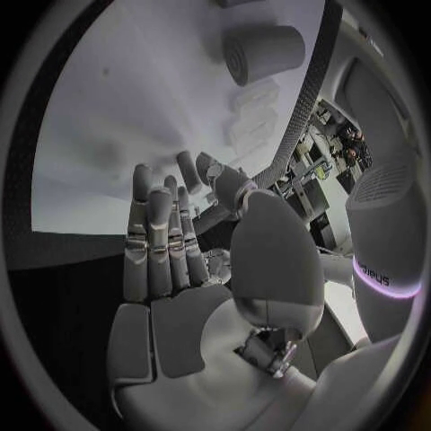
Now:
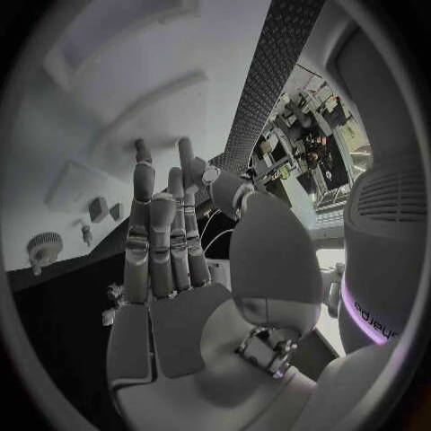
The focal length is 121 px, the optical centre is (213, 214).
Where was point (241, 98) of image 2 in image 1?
[281, 139]
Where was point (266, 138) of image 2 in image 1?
[301, 140]
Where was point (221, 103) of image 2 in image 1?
[272, 145]
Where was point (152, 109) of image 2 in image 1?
[248, 154]
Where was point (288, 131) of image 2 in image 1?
[324, 128]
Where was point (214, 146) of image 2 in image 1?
[266, 163]
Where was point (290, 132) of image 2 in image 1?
[326, 129]
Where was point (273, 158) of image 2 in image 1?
[310, 159]
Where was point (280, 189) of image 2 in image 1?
[317, 189]
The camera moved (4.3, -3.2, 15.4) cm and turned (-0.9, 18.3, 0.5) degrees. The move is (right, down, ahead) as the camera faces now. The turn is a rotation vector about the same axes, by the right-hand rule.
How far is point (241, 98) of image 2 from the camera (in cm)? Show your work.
Same point in image 1: (281, 139)
Lens distortion: too large to triangulate
Depth: about 12.4 cm
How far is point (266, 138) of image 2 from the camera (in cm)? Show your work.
Same point in image 1: (301, 140)
Lens distortion: too large to triangulate
Depth: about 111.1 cm
